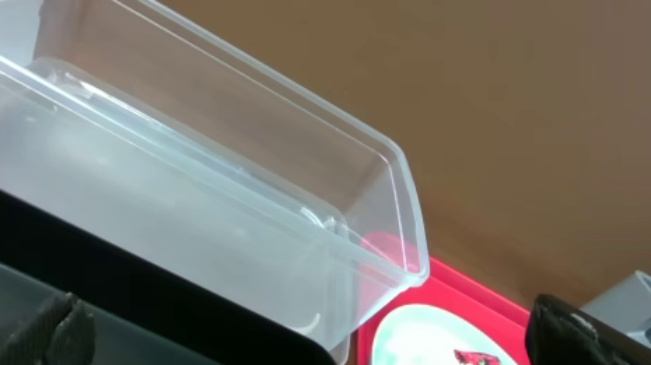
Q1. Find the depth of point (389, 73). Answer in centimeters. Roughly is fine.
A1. 58 cm.

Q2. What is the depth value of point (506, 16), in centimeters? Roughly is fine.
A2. 54 cm.

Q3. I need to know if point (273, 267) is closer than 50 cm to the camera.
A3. Yes.

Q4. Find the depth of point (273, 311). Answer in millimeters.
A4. 287 mm.

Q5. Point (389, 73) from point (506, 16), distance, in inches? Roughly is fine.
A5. 6 in.

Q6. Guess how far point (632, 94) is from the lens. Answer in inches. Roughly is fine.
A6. 23 in.

